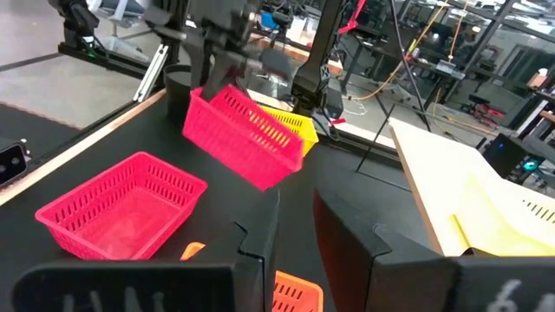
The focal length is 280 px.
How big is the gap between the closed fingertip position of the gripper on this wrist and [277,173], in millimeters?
220

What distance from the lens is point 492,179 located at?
31.9 cm

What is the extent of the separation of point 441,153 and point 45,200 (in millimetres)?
621

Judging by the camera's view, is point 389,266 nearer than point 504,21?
Yes

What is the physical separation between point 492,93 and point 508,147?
1.231 m

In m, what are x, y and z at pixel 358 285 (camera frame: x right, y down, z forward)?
(0.020, 0.032, 0.069)

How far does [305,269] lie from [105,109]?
2158mm

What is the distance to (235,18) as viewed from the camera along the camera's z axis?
282 millimetres

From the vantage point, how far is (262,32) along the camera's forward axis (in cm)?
170.0

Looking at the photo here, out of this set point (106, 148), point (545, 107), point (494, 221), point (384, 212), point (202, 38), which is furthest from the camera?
point (545, 107)

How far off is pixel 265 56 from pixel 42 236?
1.064 ft

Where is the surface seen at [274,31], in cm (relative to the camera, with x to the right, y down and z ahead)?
(-0.5, -74.5, 168.8)

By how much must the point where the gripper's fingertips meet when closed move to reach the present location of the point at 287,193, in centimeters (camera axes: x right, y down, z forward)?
(1.2, 5.1, 41.1)

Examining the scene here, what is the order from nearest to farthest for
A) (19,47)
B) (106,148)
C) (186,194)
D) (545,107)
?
(186,194) → (106,148) → (19,47) → (545,107)

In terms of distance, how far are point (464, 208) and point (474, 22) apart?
14.442ft

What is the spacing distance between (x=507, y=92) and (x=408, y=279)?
499.5 cm

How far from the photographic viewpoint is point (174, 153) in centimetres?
51.8

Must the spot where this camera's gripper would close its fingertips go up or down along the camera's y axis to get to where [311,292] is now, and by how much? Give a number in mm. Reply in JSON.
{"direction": "down", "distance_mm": 124}

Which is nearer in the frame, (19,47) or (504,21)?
(19,47)

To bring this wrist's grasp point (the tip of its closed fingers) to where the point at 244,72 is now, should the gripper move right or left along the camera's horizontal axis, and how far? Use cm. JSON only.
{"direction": "left", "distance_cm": 4.8}

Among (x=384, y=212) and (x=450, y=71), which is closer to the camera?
(x=384, y=212)

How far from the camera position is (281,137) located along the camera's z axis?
401 millimetres

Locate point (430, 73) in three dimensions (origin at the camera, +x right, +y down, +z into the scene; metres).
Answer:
(2.200, -1.174, 3.976)

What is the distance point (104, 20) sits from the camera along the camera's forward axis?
242.0 centimetres

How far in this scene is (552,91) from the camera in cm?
347.0

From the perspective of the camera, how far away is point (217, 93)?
34.5 cm

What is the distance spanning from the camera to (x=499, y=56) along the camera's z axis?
12.181 ft
